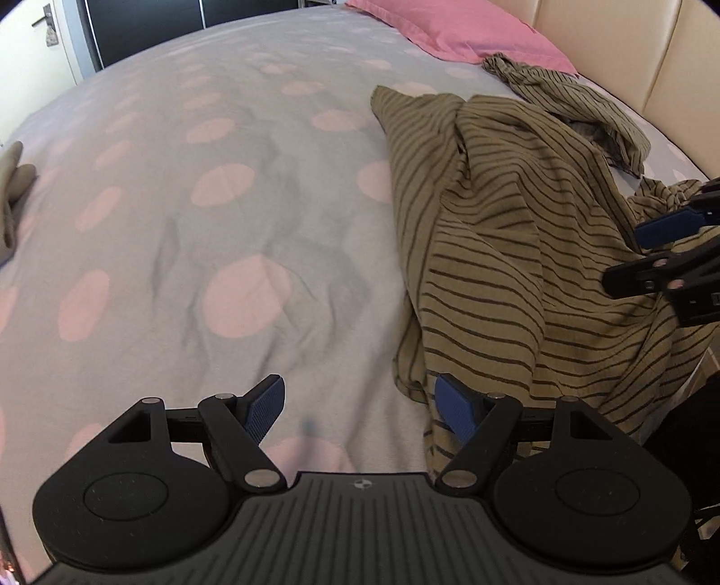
Query: What distance is pixel (x=394, y=391) from the camera at? Report lengths in inches. Just the number.
Result: 8.3
Query: Pixel (x=470, y=313) further away than pixel (x=325, y=240)?
Result: nope
Query: Which one is more in the foreground, pixel (x=579, y=122) or pixel (x=556, y=185)?
Result: pixel (x=556, y=185)
Query: Next, the distance between pixel (x=394, y=391) and pixel (x=556, y=185). Report lengths in inches. Just the number.
Result: 9.4
Query: For this image, determine the depth of pixel (x=551, y=241). Report lengths in inches. Just the number.
Result: 10.0
Query: Compute the depth of pixel (x=422, y=553) in camera coordinates. Report lengths in inches. Just the number.
Result: 1.6
Query: Length of the straight line joining pixel (x=470, y=313) and pixel (x=579, y=122)? Report lengths in inches. Just the number.
Result: 19.1
